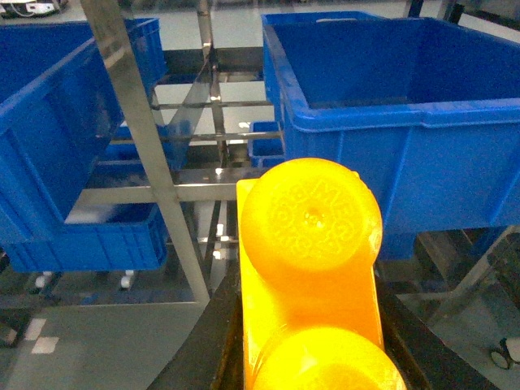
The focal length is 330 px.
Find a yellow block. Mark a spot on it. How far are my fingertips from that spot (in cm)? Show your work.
Where the fingertips would meet: at (295, 276), depth ≈ 10.0 cm
Yellow block: at (310, 277), depth ≈ 6.4 cm
Ahead = object depth - fingertip depth = 6.4 - 10.0 = -3.6 cm
Right of the fingertips ≈ 0.0 cm
Down from the fingertips ≈ -0.8 cm
Straight-line distance = √(ahead² + right² + down²) = √((-3.6)² + 0.0² + (-0.8)²) = 3.7 cm
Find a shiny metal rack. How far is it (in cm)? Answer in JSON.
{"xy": [142, 155], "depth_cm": 46.6}
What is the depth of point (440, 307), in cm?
91.6
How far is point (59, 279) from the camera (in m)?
1.02
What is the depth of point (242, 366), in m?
0.08
